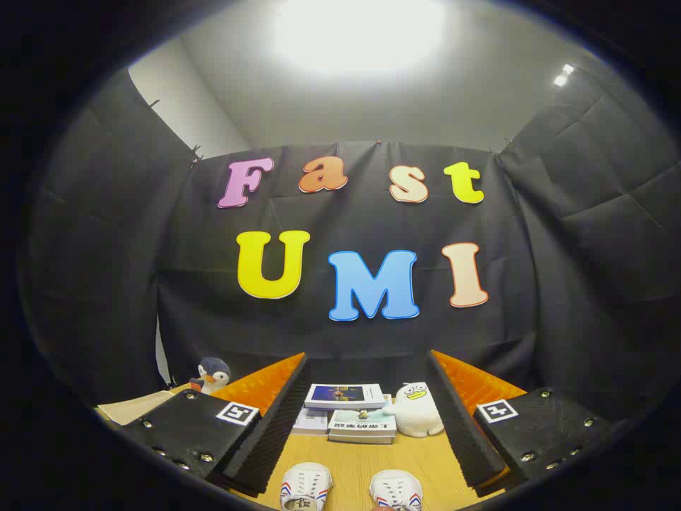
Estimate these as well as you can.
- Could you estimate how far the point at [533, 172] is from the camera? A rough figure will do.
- From where the picture was taken, the point at [533, 172] is about 77 centimeters away.
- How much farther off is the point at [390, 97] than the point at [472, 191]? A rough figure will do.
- Relative to the camera, the point at [390, 97] is deeper than the point at [472, 191] by 67 centimeters.
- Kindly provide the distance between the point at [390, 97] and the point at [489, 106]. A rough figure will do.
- The vector from the point at [390, 97] to the point at [489, 106] has a length of 99 centimeters.
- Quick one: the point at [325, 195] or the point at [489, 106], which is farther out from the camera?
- Between the point at [489, 106] and the point at [325, 195], the more distant from the lens is the point at [489, 106].
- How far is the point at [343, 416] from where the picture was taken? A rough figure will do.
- The camera is separated from the point at [343, 416] by 48 centimeters.
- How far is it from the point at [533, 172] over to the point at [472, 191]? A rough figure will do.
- The distance from the point at [533, 172] to the point at [472, 191] is 36 centimeters.
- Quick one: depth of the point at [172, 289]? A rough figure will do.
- The point at [172, 289] sits 99 centimeters from the camera.
